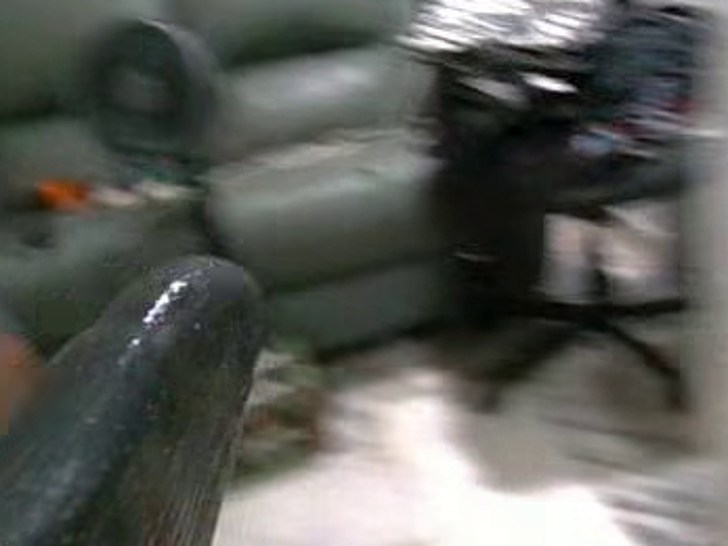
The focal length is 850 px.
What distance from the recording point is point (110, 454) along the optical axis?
6.7cm

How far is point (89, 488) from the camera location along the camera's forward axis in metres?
0.06

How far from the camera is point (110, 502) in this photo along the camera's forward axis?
0.07 meters

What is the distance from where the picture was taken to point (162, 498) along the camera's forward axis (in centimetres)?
7.5

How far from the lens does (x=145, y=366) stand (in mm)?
76

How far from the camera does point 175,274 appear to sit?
3.70 inches

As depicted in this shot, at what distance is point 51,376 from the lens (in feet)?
0.25

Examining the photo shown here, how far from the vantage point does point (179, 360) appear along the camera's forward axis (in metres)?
0.08

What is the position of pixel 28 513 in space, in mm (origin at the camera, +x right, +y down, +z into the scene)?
(-22, 16, 61)

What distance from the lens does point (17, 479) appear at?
64mm
